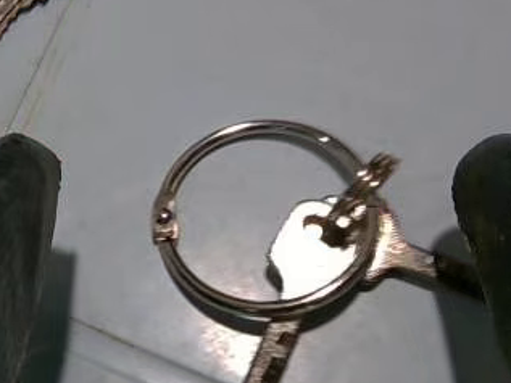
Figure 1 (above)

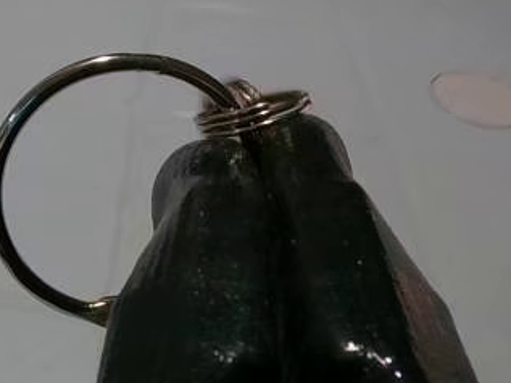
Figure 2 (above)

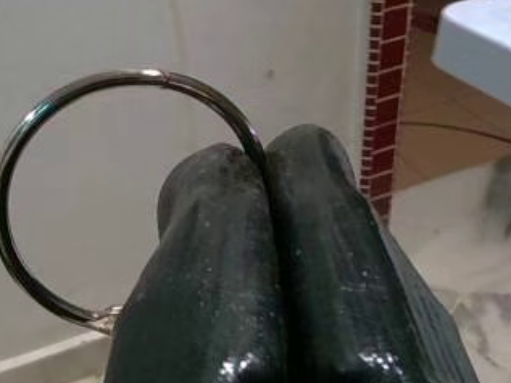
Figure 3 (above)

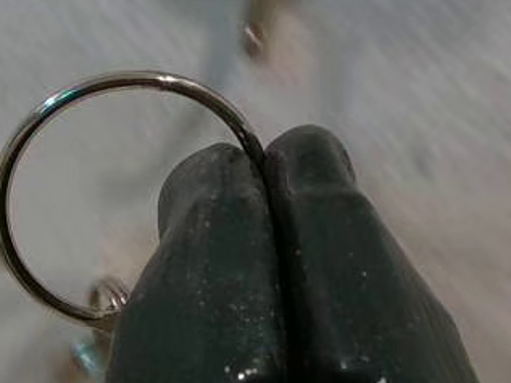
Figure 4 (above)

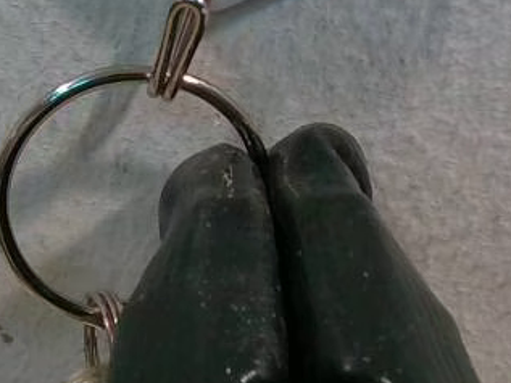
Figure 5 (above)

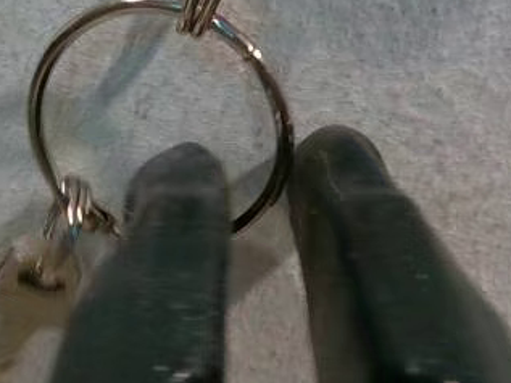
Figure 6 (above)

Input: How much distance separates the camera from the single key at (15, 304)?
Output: 126 mm
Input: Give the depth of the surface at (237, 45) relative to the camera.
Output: 105 mm
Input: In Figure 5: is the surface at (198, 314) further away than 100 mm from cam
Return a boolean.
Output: False
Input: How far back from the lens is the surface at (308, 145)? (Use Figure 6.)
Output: 107 mm
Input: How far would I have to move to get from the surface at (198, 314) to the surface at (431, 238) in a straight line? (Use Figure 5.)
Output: 67 mm
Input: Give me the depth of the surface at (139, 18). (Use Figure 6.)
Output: 105 mm
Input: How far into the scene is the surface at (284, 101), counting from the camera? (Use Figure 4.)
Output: 105 mm
